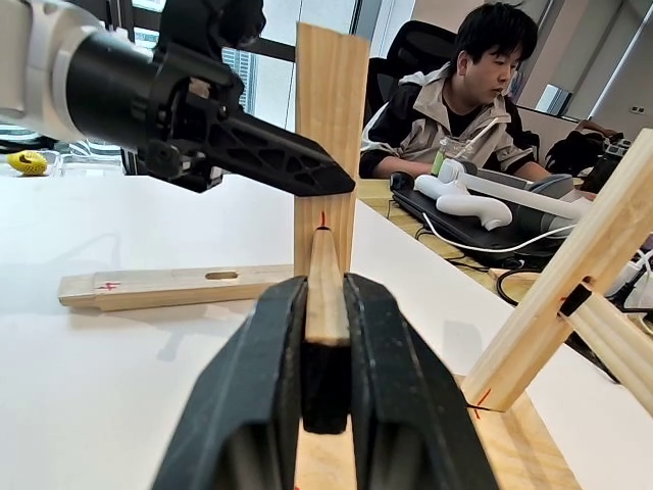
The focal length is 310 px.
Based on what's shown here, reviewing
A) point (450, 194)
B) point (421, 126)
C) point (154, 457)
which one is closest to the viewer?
point (154, 457)

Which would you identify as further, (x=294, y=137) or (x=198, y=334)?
(x=198, y=334)

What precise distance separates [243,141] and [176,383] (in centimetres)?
18.1

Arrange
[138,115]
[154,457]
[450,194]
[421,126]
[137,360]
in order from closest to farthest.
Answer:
[138,115]
[154,457]
[137,360]
[450,194]
[421,126]

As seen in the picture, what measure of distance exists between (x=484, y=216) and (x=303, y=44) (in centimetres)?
51.6

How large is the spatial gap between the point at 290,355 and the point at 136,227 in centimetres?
40.4

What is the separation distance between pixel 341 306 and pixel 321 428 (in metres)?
0.031

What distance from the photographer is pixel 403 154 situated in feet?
3.530

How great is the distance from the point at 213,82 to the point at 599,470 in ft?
1.291

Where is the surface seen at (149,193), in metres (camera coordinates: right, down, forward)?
(-0.265, -0.106, 0.467)

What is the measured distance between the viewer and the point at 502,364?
8.95 inches

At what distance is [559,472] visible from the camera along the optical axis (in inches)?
8.55

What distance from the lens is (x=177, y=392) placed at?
0.745 ft

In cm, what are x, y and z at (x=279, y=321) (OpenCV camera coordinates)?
(-1.1, 1.3, 7.1)

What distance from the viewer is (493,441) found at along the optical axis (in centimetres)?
22.6

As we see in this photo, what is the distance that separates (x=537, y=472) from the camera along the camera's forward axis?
21.5cm

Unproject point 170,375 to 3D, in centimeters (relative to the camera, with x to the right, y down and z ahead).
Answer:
(-11.8, 8.5, 23.7)

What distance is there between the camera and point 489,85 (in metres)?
0.947

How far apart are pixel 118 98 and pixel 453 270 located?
0.445m

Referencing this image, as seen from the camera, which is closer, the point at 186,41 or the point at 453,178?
the point at 186,41

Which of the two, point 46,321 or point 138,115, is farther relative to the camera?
point 46,321

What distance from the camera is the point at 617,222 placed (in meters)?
0.189

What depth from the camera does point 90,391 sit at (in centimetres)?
21.4
